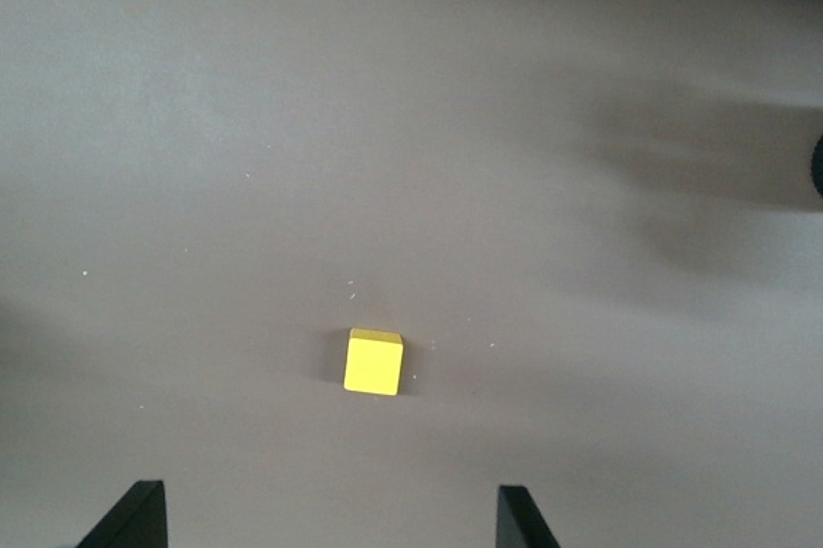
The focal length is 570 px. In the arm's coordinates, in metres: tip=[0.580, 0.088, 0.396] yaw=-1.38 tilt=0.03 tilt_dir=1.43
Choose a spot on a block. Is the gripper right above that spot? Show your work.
Block: at (372, 363)
Where the gripper would land: (370, 310)
Error right in the picture ≈ 0.003 m
Error up in the picture ≈ -0.044 m
Picture right, in the arm's axes = (cos(yaw), sin(yaw)) = (cos(-1.38), sin(-1.38)) = (0.190, -0.982)
Picture up, in the arm's axes = (-sin(yaw), cos(yaw)) = (0.982, 0.190)
Move = error right × picture right + error up × picture up = 0.003 × (0.190, -0.982) + (-0.044) × (0.982, 0.190) = (-0.043, -0.011) m
Target = tip + move = (0.580, 0.088) + (-0.043, -0.011) = (0.537, 0.077) m
Length of the move = √((-0.043)² + (-0.011)²) = 0.044 m
Lined up (within 0.02 m)? 0.044 ≥ 0.02, so no
